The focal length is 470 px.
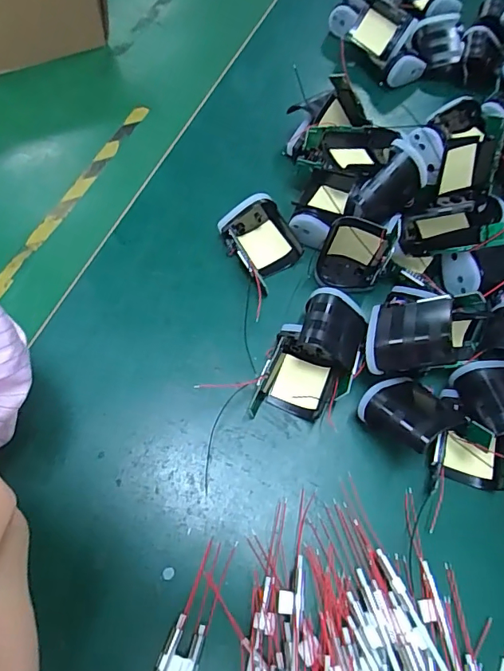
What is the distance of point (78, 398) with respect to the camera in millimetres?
240

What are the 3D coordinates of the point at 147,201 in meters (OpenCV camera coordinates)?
(-0.065, -0.084, 0.294)

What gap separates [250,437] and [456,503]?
0.347ft

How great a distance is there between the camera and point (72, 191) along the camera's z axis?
1.23 metres

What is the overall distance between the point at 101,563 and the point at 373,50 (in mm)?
386

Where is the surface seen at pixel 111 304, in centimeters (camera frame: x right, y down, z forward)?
(-7.9, -1.8, 26.4)

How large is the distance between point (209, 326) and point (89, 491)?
104 mm

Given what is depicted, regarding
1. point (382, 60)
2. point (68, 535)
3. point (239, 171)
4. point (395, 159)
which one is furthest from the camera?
point (382, 60)

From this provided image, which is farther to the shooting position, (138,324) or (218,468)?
(138,324)

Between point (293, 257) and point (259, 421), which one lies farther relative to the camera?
point (293, 257)

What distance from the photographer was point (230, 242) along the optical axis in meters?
0.28

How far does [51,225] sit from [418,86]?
3.387ft

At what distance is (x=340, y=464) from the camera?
237mm

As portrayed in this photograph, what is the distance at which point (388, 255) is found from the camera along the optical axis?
0.808 feet

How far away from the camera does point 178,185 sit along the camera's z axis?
303 millimetres

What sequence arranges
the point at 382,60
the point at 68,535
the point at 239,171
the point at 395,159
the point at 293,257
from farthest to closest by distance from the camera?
the point at 382,60 → the point at 239,171 → the point at 293,257 → the point at 395,159 → the point at 68,535

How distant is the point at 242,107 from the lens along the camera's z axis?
0.34 m

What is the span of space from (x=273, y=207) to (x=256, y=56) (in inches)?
6.07

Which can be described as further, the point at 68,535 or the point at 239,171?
the point at 239,171

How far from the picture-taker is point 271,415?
24.4 centimetres

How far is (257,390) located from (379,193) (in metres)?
0.12

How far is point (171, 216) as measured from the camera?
0.954 feet

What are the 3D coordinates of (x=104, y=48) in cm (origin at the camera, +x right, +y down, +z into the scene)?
(-46.6, -90.6, 148.9)
